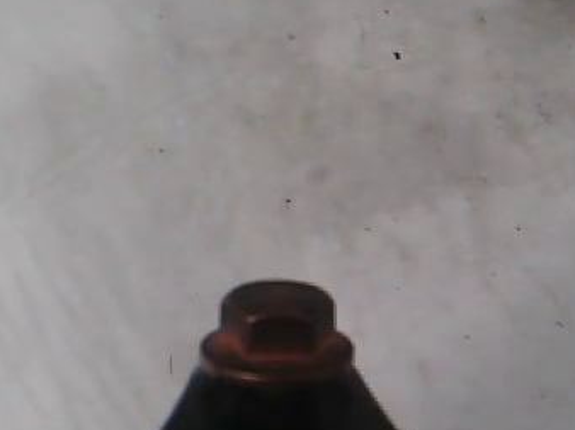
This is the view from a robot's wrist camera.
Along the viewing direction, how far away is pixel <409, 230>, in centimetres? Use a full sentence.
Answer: The camera is separated from pixel <409, 230> by 28.1 centimetres.
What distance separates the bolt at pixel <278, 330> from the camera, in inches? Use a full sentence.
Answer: Along the camera's viewing axis, the bolt at pixel <278, 330> is 4.1 inches out.
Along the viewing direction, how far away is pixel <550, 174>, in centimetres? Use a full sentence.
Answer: The camera sees pixel <550, 174> at a depth of 28.6 centimetres.
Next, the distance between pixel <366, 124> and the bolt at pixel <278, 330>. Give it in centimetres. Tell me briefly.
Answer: Straight-line distance, pixel <366, 124> to the bolt at pixel <278, 330>: 18.8 centimetres.
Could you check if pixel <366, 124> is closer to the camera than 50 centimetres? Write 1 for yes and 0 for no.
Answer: 1
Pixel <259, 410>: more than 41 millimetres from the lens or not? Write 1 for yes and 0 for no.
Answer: 1
